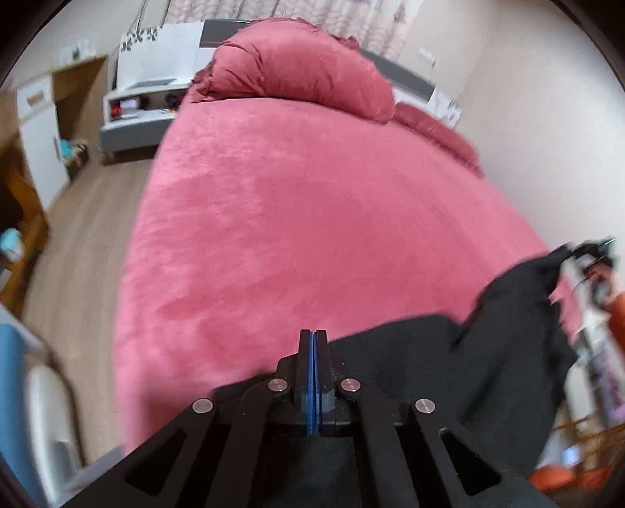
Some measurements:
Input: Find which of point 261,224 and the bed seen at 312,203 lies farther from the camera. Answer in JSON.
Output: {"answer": "bed seen at 312,203"}
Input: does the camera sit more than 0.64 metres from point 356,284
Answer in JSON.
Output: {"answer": false}
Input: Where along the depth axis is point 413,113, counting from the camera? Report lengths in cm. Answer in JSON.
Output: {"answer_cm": 116.6}
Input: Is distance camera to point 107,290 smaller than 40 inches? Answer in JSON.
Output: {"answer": true}
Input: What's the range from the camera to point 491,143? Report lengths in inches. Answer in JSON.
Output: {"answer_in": 64.5}
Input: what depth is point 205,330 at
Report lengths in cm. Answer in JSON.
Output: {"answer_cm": 19.4}
